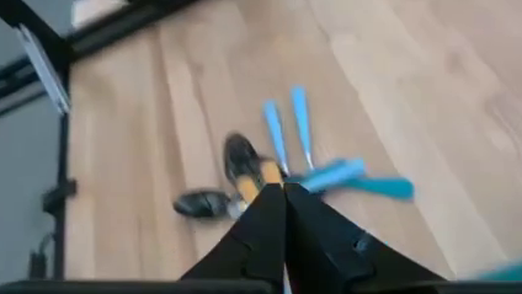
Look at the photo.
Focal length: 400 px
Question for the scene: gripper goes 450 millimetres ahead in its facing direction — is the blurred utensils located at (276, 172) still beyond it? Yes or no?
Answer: No.
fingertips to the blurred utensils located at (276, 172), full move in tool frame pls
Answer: Right by 27 millimetres / down by 143 millimetres / forward by 304 millimetres.
